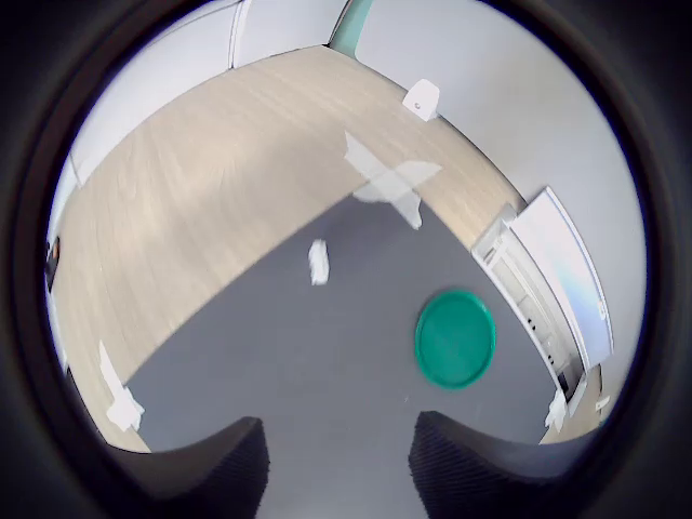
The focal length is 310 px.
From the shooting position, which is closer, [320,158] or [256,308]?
[256,308]

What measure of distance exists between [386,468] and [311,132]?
13.57 inches

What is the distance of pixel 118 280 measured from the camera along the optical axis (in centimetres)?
20.7

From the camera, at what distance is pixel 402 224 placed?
279 millimetres

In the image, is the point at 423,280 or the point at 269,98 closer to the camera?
the point at 423,280

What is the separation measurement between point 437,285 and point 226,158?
0.243 m

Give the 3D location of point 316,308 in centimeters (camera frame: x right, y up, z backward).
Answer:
(-2.5, -3.2, -23.9)

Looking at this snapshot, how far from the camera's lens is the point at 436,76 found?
28.6cm

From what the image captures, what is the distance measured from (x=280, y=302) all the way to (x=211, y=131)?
0.222 m

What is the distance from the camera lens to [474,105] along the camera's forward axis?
10.95 inches

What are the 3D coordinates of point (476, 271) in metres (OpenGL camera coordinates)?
(0.124, -0.004, -0.277)

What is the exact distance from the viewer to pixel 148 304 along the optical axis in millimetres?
210

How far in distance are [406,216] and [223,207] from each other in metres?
0.170

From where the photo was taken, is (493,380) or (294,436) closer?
(294,436)

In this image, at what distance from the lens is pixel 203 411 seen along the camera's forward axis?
191mm

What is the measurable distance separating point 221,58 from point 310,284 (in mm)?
389

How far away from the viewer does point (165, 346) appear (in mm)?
202

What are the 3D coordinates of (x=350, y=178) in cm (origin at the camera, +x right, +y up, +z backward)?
(0.2, 8.6, -28.7)

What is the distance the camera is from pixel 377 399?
8.74 inches

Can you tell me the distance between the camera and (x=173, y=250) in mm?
232

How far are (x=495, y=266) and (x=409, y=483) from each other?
0.257m

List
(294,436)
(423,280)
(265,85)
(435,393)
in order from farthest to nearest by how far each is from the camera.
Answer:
(265,85), (423,280), (435,393), (294,436)

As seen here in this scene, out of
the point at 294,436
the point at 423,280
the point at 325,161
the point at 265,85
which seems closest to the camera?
the point at 294,436
